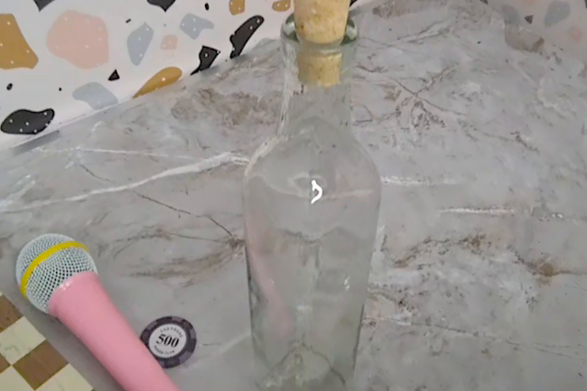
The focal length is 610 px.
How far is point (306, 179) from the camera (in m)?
0.264
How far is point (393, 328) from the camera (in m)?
0.453
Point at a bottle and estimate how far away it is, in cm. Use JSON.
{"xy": [311, 186], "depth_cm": 26.5}
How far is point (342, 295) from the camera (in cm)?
32.1
